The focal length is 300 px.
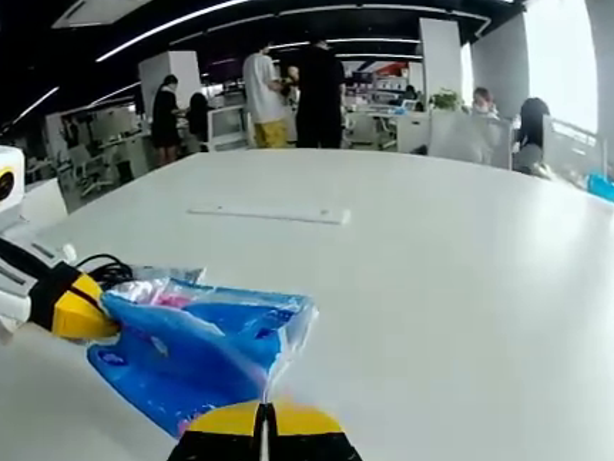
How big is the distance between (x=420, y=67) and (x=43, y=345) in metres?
6.32

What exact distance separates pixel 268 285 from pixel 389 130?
4848mm

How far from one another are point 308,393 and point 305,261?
0.19m

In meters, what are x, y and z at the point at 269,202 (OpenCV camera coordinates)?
(-0.068, -0.052, 0.559)

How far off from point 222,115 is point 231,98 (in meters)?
0.73

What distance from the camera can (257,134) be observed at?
9.143ft

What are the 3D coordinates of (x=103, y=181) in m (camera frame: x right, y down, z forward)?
(-3.196, -0.904, 3.976)

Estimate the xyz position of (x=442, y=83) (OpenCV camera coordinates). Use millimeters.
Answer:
(2517, -2715, 4603)

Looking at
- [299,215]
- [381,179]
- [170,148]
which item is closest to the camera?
[299,215]

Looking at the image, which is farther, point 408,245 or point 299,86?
point 299,86

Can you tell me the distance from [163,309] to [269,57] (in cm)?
286.0

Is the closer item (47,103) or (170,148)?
(170,148)

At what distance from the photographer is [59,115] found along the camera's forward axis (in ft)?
12.61

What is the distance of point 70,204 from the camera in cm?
338.5

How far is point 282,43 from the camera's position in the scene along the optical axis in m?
4.89

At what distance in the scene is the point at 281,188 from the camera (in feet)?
2.09

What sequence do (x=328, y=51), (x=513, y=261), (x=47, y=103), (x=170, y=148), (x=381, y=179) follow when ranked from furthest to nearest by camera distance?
(x=47, y=103) > (x=170, y=148) > (x=328, y=51) > (x=381, y=179) > (x=513, y=261)

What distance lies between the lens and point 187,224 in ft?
1.62

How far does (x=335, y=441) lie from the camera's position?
7.0 cm

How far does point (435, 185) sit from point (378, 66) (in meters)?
5.57

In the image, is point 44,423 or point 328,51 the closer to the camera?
point 44,423

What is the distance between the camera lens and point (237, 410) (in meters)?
0.09

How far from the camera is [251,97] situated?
8.564ft
